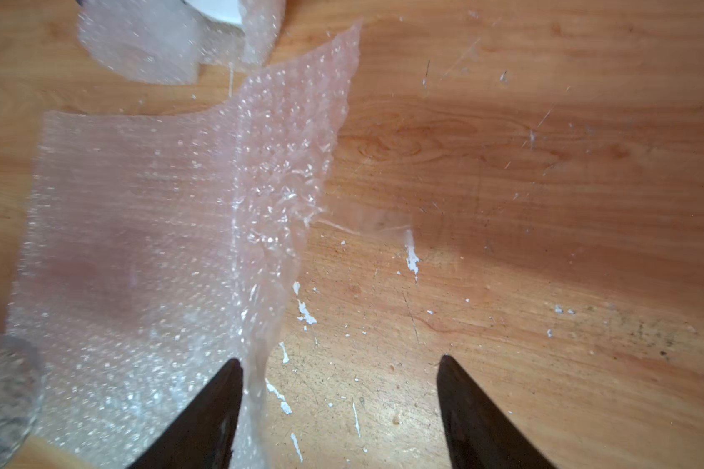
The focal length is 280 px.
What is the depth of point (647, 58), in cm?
17.1
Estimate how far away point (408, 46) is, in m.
0.213
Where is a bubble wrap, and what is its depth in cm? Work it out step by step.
Location: (148, 37)
Edges: (78, 26), (280, 26)
Size in the image = 280 - 78 = 202 px
Physical size ~ 15.5 cm
Distance from the camera = focal length * physical size / size in the image = 280 * 15.5 / 202 = 21.5 cm
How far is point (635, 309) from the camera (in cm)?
16.1
